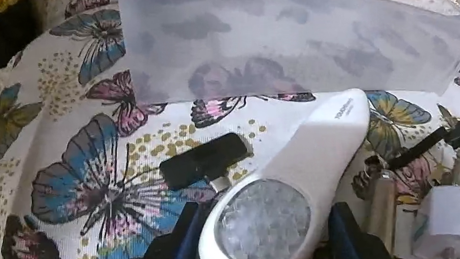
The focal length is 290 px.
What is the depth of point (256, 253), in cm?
9.2
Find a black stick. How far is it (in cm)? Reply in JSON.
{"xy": [202, 161], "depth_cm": 14.2}
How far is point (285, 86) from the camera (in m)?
0.185
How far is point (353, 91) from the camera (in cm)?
16.7
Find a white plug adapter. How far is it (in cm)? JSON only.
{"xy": [456, 219], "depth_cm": 10.9}
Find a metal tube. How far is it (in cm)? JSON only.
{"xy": [380, 205], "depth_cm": 12.6}
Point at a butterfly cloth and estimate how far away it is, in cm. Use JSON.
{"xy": [85, 161], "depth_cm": 12.8}
